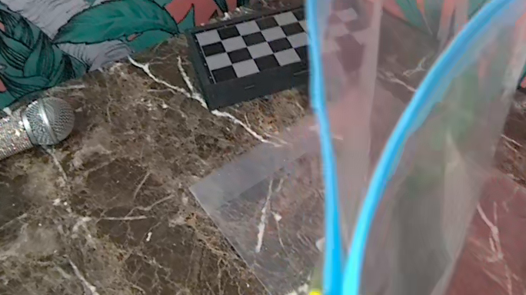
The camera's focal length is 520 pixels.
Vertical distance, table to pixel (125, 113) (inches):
0.0
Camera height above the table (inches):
16.4
